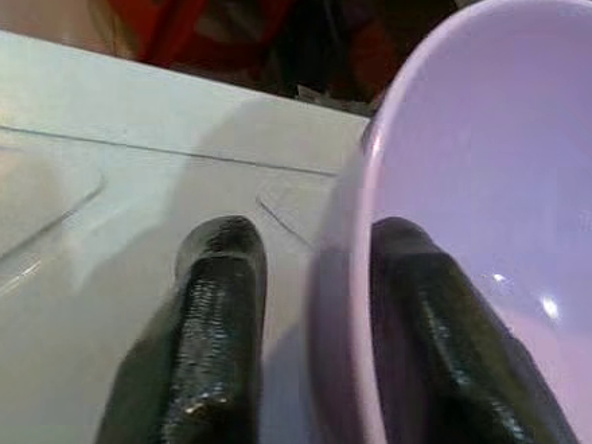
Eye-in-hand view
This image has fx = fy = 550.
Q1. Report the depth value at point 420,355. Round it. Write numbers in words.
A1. six centimetres

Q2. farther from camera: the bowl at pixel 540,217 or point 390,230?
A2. the bowl at pixel 540,217

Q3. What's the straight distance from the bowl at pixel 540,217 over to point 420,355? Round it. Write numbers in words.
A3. ten centimetres

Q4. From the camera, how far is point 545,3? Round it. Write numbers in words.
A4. eleven centimetres

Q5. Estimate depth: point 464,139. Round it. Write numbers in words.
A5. thirteen centimetres

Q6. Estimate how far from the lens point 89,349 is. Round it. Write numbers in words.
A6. eleven centimetres

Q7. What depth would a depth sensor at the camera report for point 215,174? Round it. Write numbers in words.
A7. fourteen centimetres

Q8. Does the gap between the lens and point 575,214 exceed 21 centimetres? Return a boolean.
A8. false

